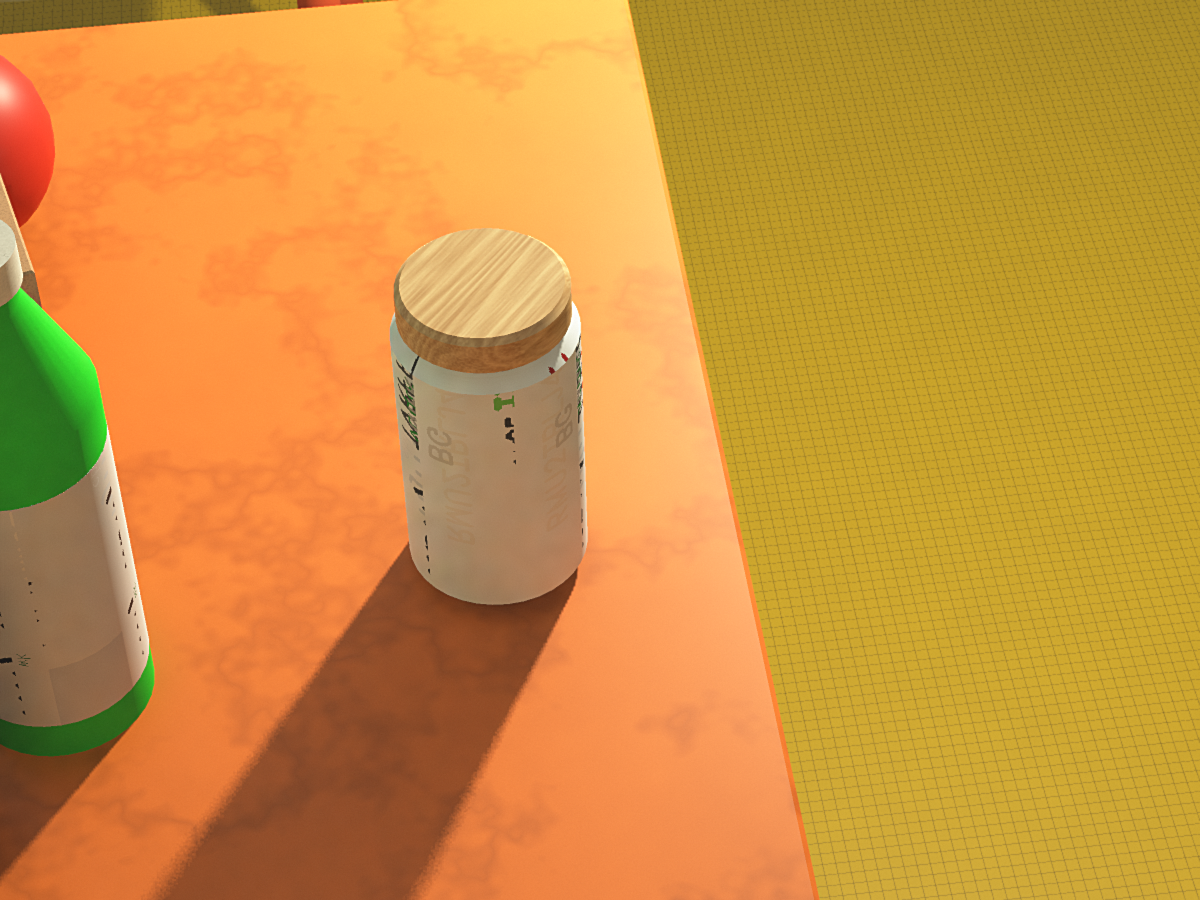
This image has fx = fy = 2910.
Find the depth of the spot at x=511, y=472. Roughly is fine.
Roughly 93 cm.
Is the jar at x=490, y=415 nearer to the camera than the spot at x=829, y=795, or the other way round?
The jar at x=490, y=415, I think.
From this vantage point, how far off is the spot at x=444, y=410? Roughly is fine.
Maybe 92 cm.
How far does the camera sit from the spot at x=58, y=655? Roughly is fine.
91 cm or so.
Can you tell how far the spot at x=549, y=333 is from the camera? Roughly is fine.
91 cm.
